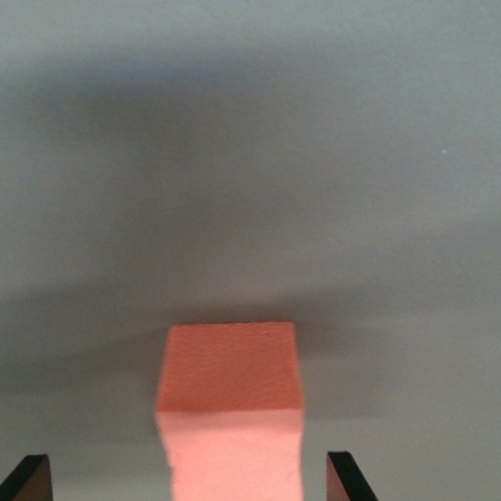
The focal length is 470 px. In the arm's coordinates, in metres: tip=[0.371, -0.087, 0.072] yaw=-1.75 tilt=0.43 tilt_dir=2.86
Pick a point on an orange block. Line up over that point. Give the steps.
Orange block: pixel (230, 404)
Going straight down, the gripper lands at: (206, 313)
Offset right in the image ~ 0.013 m
Offset up in the image ~ -0.005 m
Image right, in the arm's axes = (cos(yaw), sin(yaw)) = (cos(-1.75), sin(-1.75)) = (-0.178, -0.984)
Image up, in the arm's axes = (-sin(yaw), cos(yaw)) = (0.984, -0.178)
Move = offset right * image right + offset up * image up = 0.013 * (-0.178, -0.984) + (-0.005) * (0.984, -0.178) = (-0.007, -0.012) m
Goal = tip + move = (0.371, -0.087) + (-0.007, -0.012) = (0.364, -0.099) m
Distance to move = sqrt((-0.007)**2 + (-0.012)**2) = 0.014 m
Lined up to begin with (within 0.02 m)? 0.014 < 0.02, so yes
